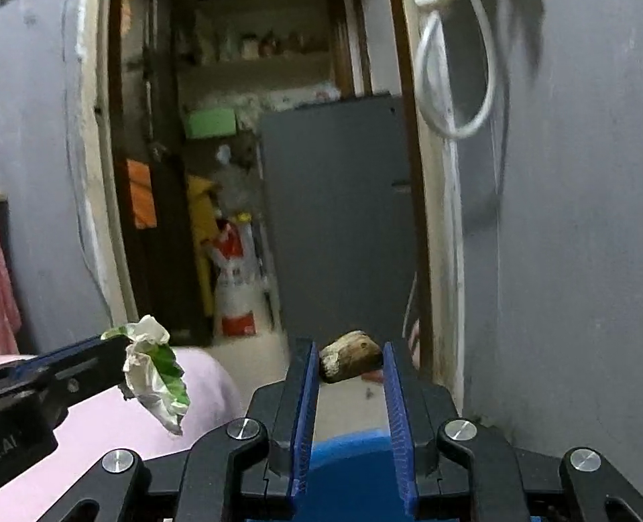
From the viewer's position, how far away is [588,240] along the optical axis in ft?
1.810

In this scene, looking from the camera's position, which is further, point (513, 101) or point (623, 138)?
point (513, 101)

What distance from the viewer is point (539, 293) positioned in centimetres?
70.8

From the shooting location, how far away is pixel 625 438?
47.1 cm

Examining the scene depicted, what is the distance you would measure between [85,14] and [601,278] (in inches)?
42.93

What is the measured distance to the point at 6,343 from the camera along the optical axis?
2.042 feet

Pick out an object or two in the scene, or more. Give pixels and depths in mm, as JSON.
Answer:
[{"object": "paper", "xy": [153, 366], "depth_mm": 157}]

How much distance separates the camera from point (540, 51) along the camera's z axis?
1.868 feet

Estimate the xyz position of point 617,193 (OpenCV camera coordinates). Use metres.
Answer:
(0.419, -0.092, 0.470)

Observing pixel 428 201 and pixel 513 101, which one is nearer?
pixel 513 101

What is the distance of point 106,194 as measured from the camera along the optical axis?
2.464ft

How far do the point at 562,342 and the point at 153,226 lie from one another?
4.742 feet

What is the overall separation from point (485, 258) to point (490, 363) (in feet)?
0.873

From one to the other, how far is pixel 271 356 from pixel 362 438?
1185 millimetres

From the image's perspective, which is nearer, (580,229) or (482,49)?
(580,229)

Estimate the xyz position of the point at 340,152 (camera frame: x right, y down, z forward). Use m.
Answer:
(0.052, -0.308, 1.144)

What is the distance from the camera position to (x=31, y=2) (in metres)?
0.606

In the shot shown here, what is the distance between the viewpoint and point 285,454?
0.072m
